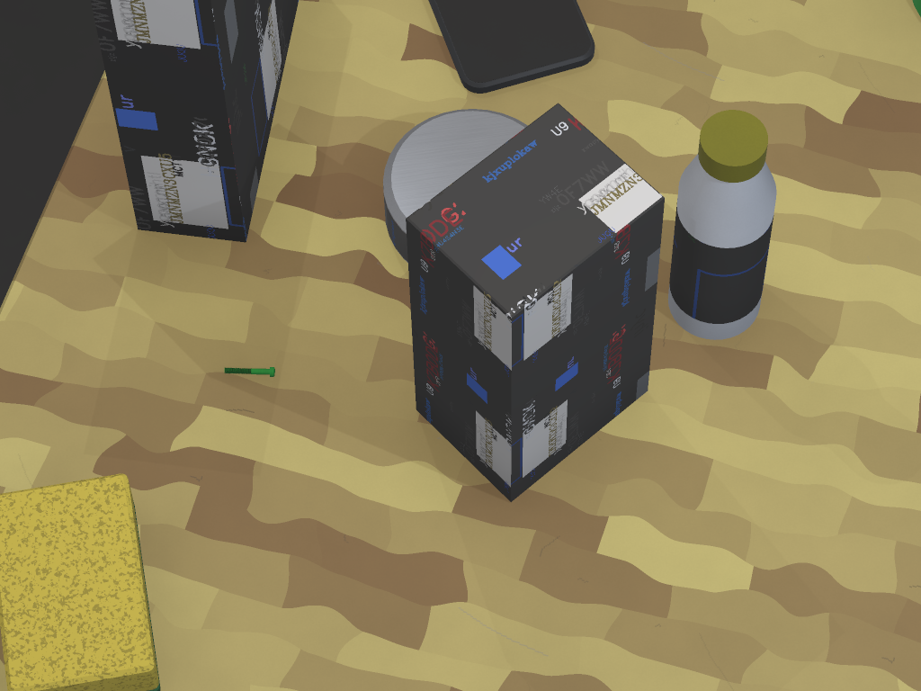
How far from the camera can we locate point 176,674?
50.43 inches

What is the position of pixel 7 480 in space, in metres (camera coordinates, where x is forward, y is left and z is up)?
(1.331, 0.211, -0.063)

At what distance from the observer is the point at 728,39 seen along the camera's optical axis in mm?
1453

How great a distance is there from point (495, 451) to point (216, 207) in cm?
19.0

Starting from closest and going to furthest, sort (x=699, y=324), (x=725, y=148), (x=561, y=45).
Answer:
(x=725, y=148), (x=699, y=324), (x=561, y=45)

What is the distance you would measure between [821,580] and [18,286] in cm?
41.0

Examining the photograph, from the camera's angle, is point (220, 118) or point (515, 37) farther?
point (515, 37)

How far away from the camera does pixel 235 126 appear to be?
1.32 meters

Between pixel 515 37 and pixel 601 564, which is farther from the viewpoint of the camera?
pixel 515 37

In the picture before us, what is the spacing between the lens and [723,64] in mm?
1445

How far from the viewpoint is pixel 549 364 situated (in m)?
1.24

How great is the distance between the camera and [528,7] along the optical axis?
1454mm

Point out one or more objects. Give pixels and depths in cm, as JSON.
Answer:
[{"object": "bottle", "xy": [722, 228], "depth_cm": 128.0}]

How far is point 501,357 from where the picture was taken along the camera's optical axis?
121.5 cm

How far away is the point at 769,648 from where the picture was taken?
50.53 inches

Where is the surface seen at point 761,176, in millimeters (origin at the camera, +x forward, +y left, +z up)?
(1270, -133, 75)

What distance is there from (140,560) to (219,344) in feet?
0.41

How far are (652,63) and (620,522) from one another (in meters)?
0.26
